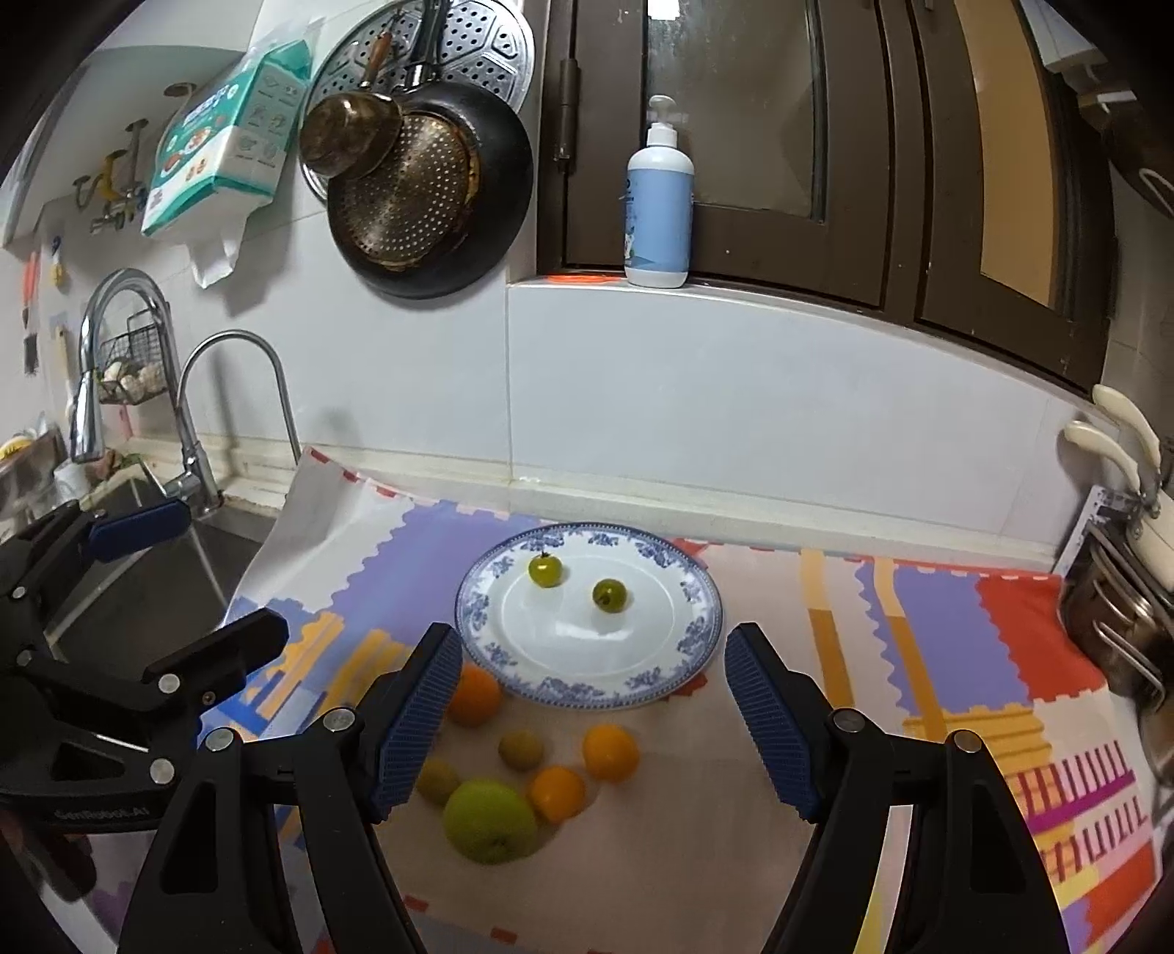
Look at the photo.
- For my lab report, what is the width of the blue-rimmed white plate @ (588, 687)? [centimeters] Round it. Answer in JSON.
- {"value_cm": 22}
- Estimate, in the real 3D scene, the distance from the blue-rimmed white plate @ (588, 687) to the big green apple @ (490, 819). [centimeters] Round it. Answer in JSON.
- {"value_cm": 13}
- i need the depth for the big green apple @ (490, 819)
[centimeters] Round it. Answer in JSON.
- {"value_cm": 18}
